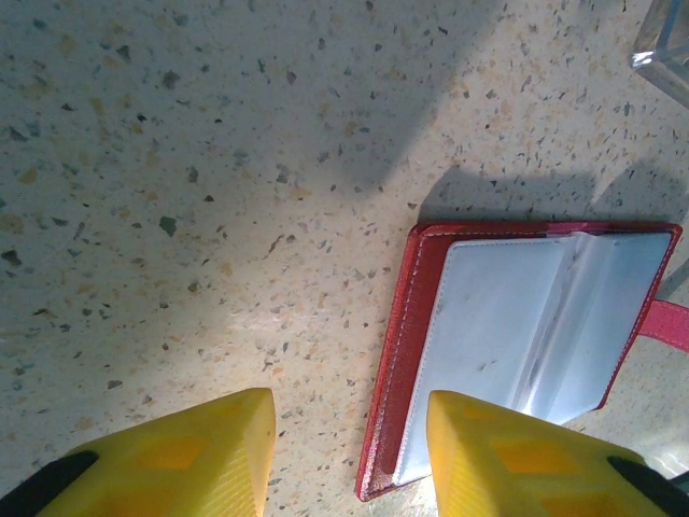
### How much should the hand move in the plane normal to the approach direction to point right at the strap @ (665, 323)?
16.2 centimeters to the right, 5.4 centimeters down

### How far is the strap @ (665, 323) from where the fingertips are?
20.3 centimeters

